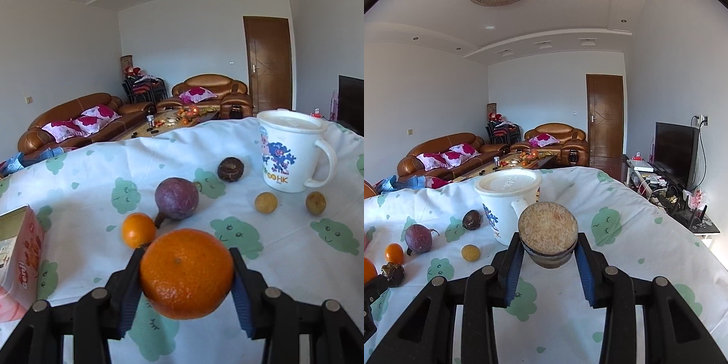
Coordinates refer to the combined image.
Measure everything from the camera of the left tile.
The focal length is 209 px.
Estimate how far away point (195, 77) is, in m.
3.375
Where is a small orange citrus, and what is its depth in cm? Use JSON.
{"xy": [138, 230], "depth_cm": 19.7}
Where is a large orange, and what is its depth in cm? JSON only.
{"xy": [186, 273], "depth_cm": 8.7}
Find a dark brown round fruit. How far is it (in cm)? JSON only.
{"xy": [230, 169], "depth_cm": 29.3}
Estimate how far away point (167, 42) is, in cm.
332.2
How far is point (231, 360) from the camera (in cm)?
11.1
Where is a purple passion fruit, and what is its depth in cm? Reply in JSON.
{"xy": [177, 198], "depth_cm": 21.6}
